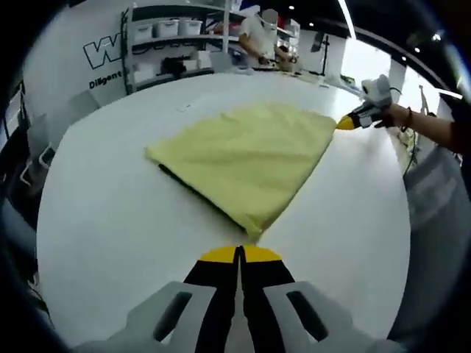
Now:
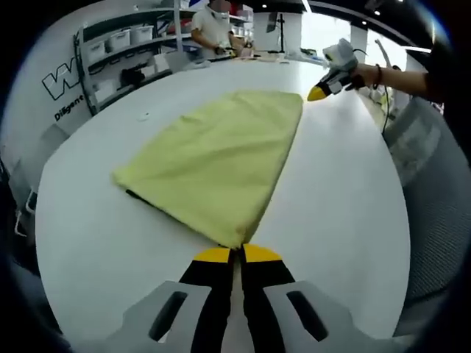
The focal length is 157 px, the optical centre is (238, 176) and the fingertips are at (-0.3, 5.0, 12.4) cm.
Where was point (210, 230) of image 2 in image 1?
[234, 216]
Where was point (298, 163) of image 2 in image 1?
[320, 181]
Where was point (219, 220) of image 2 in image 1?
[242, 210]
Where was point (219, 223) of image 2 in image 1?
[242, 212]
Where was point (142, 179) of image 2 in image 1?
[175, 159]
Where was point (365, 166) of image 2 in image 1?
[380, 201]
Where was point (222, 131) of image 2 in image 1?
[256, 135]
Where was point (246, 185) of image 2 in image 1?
[270, 187]
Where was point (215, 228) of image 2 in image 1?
[238, 215]
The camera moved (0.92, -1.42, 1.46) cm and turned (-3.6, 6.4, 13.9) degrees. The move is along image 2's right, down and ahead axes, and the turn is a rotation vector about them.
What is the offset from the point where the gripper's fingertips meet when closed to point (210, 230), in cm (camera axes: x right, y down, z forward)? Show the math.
Same point in image 1: (234, 216)
Lens distortion: too large to triangulate
Depth ≈ 13.0 cm
Right of the camera ≈ -2.5 cm
Down from the camera ≈ 4.8 cm
From the fingertips = (right, down, depth) - fingertips = (-2.5, 4.8, 13.0) - (-0.3, 5.0, 12.4) = (-2.2, -0.2, 0.6) cm
If I closed now, would that point be between the fingertips? maybe
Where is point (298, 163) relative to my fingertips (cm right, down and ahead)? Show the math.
Same point in image 1: (320, 181)
Lens distortion: small
Without the rotation = (320, 181) rotated by (3.6, -6.4, -13.9) degrees = (297, 154)
Shift in y = 154 - 163 = -9 px, too small to triangulate
Depth ≈ 19.2 cm
Right of the camera ≈ 7.7 cm
Down from the camera ≈ -1.6 cm
From the fingertips = (right, down, depth) - fingertips = (7.7, -1.6, 19.2) - (-0.3, 5.0, 12.4) = (8.0, -6.6, 6.8) cm
If I closed now, would that point be between the fingertips? no
